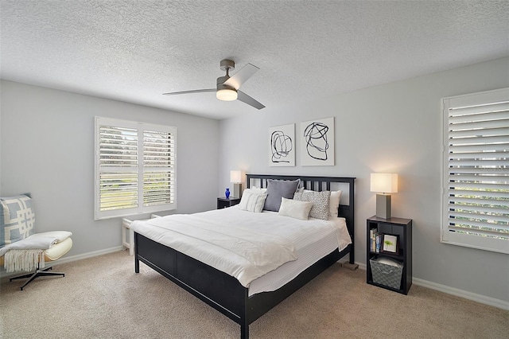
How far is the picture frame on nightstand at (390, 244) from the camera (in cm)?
297.5
